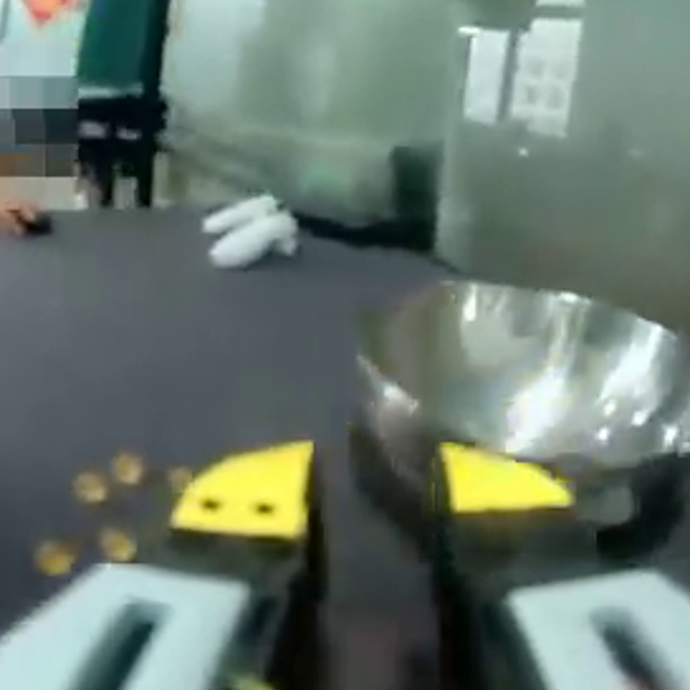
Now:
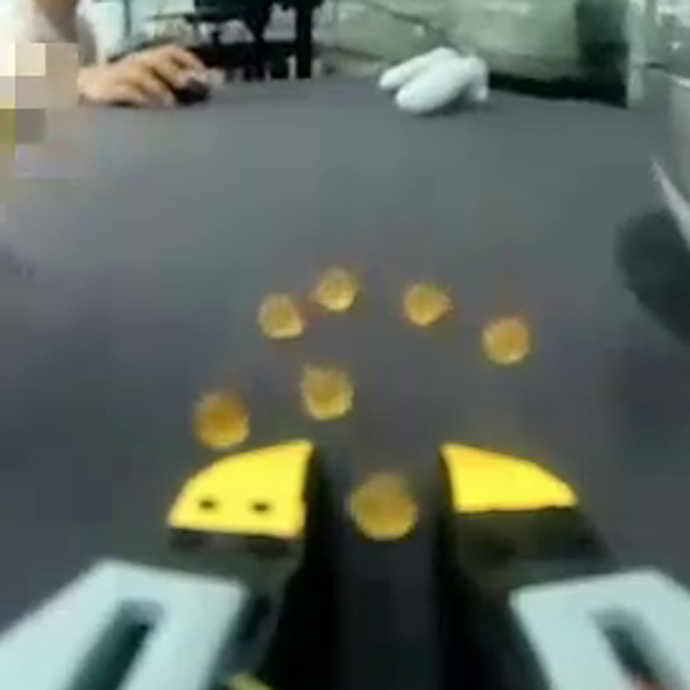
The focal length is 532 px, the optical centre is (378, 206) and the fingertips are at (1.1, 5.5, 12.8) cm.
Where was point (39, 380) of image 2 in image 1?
out of view
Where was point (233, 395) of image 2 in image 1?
[62, 543]
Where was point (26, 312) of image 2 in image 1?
out of view
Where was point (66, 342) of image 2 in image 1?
out of view
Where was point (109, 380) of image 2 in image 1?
out of view
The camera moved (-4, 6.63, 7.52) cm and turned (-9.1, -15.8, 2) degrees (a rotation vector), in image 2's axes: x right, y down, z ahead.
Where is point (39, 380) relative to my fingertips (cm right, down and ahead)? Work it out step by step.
In image 1: out of view, so can't triangulate
Depth by eye ≈ 14.3 cm
Right of the camera ≈ -11.2 cm
Down from the camera ≈ 5.7 cm
From the fingertips = (right, down, depth) - fingertips = (-11.2, 5.7, 14.3) - (1.1, 5.5, 12.8) = (-12.3, 0.2, 1.5) cm
Between the fingers? no
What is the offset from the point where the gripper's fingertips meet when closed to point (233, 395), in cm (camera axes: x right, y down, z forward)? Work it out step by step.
In image 1: (62, 543)
Lens distortion: too large to triangulate
Depth by eye ≈ 14.8 cm
Right of the camera ≈ -4.3 cm
Down from the camera ≈ 5.7 cm
From the fingertips = (right, down, depth) - fingertips = (-4.3, 5.7, 14.8) - (1.1, 5.5, 12.8) = (-5.4, 0.2, 2.0) cm
Between the fingers? no
